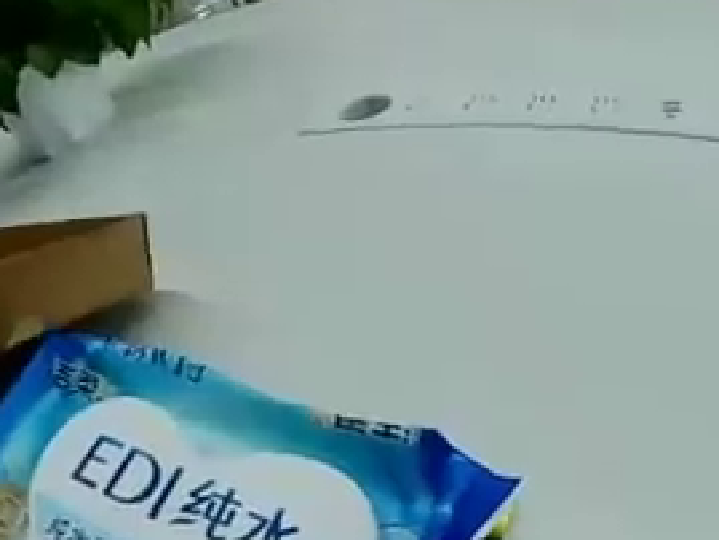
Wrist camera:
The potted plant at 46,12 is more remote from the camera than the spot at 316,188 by 7.0 in.
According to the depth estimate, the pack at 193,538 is 5.2 in from the camera.
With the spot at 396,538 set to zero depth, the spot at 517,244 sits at 4.5 in.
